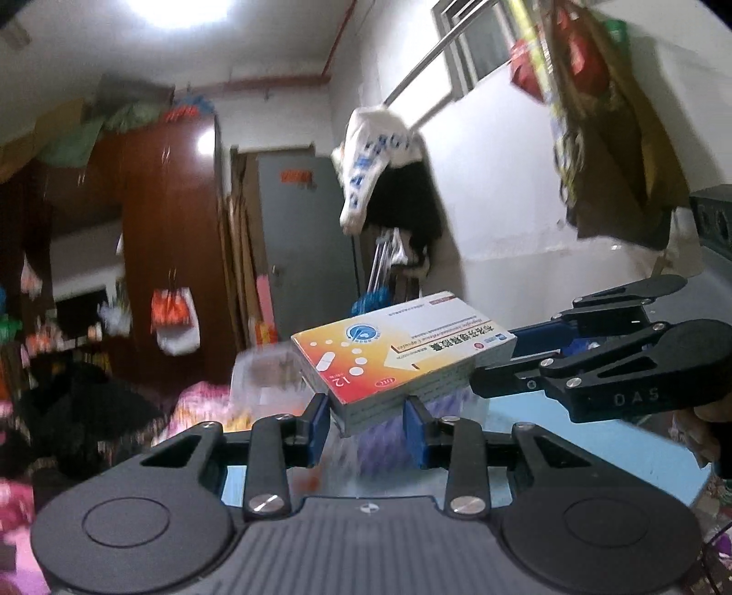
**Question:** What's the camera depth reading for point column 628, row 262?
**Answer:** About 66.0 centimetres from the camera.

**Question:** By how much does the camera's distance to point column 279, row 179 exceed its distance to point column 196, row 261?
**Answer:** Depth difference is 37.6 centimetres.

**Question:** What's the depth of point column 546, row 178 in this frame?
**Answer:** Around 87.1 centimetres.

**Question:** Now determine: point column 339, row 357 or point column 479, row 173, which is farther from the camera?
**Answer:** Point column 479, row 173, by depth.

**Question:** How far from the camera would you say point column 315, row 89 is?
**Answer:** Point column 315, row 89 sits about 274.7 centimetres away.

